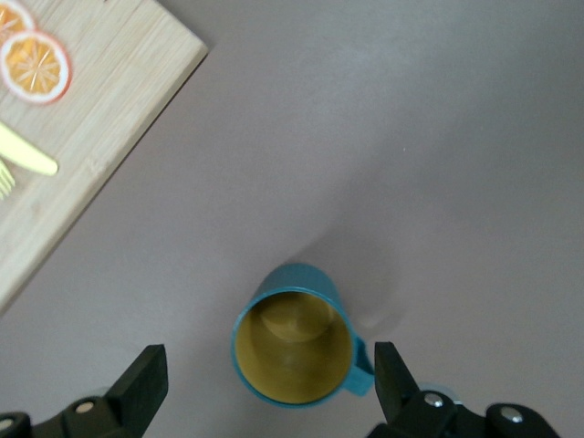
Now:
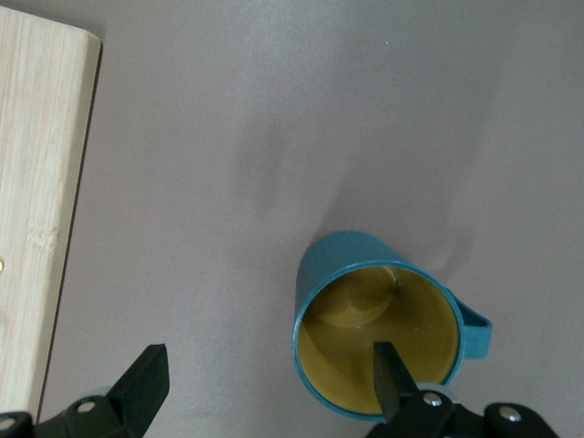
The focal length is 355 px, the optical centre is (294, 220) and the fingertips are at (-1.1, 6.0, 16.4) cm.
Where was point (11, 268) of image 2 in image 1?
[62, 175]
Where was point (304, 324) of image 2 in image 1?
[249, 317]
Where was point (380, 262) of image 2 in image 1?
[323, 297]
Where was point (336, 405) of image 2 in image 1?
[249, 383]
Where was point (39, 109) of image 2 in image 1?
[142, 78]
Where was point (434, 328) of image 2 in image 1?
[338, 361]
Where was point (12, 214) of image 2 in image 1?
[83, 139]
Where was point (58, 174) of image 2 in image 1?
[131, 127]
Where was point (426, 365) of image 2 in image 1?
[319, 383]
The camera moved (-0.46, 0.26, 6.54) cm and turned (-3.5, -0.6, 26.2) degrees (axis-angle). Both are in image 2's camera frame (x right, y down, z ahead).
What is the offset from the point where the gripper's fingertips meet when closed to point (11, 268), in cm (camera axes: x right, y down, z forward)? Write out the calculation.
In image 1: (62, 175)
Lens distortion: small
With the camera's turn undone = (62, 175) rotated by (3.5, 0.6, -26.2) degrees = (66, 260)
Disparity in x = 66 - 11 = 55 px
Pixels from centre = 66 - 294 = -228 px
Depth = (focal length * move right - pixels from centre * move ahead) / disparity = (355 * (-0.46) - (-228) * 6.54) / 55 = (-163.3 - (-1491.12)) / 55 = 1327.82 / 55 = 24.1 cm
Right of the camera: about -19.5 cm
Down from the camera: about 3.3 cm
Offset = (right, down, depth) - fingertips = (-19.5, 3.3, 24.1) - (-1.1, 6.0, 16.4) = (-18.4, -2.7, 7.7) cm
Between the fingers? no
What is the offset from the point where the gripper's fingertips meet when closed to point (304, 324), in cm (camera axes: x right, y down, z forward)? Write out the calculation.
In image 1: (249, 317)
Lens distortion: small
With the camera's turn undone = (249, 317) rotated by (3.5, 0.6, -26.2) degrees = (295, 304)
Disparity in y = 304 - 324 = -20 px
Pixels from centre = 304 - 220 = 84 px
Depth = (focal length * move down - pixels from centre * move ahead) / disparity = (355 * 0.26 - 84 * 6.54) / (-20) = (92.3 - 549.36) / (-20) = -457.06 / (-20) = 22.9 cm
Right of the camera = (x - centre x) * depth / focal length = (304 - 294) * 22.9 / 355 = 0.6 cm
Down from the camera = (y - centre y) * depth / focal length = (324 - 220) * 22.9 / 355 = 6.7 cm
Offset = (right, down, depth) - fingertips = (0.6, 6.7, 22.9) - (-1.1, 6.0, 16.4) = (1.7, 0.7, 6.5) cm
Between the fingers? no
